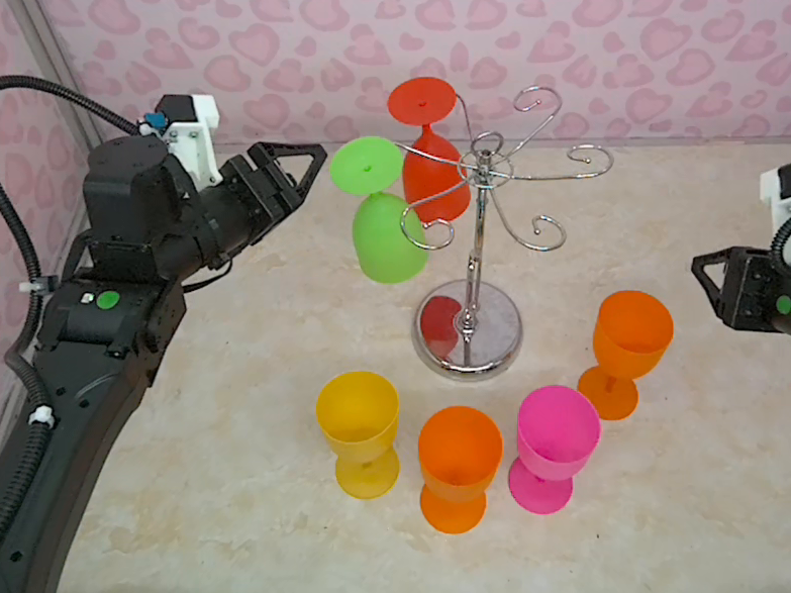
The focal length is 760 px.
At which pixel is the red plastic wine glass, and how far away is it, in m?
(440, 189), 0.742 m
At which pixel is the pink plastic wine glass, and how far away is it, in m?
(557, 429), 0.805 m
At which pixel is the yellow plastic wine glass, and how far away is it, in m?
(360, 421), 0.832 m
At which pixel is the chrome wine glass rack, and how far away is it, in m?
(458, 323), 1.005 m
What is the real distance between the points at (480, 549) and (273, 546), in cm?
23.0
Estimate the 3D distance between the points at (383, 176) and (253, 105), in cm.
52.9
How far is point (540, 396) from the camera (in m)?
0.781
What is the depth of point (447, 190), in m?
0.743
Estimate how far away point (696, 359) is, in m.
0.991
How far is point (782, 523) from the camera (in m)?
0.858
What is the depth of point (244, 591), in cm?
81.4
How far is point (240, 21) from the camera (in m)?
1.086
